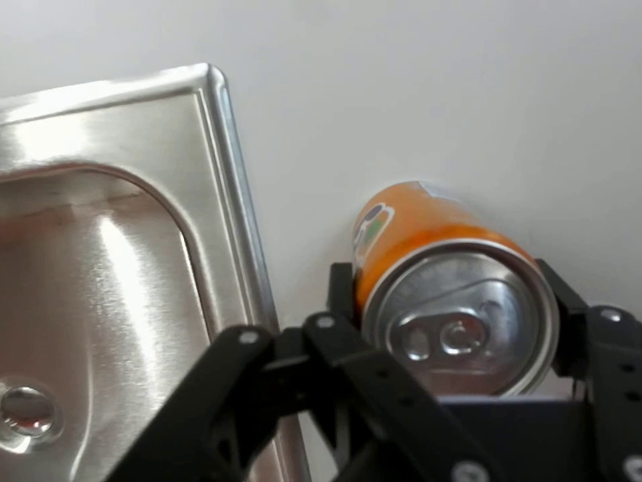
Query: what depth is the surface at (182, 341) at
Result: The surface at (182, 341) sits 26 cm from the camera.
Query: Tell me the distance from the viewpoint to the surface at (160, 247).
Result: The estimated depth of the surface at (160, 247) from the camera is 25 cm.
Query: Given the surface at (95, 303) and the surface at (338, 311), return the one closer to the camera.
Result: The nearer to the camera, of the surface at (95, 303) and the surface at (338, 311), is the surface at (338, 311).
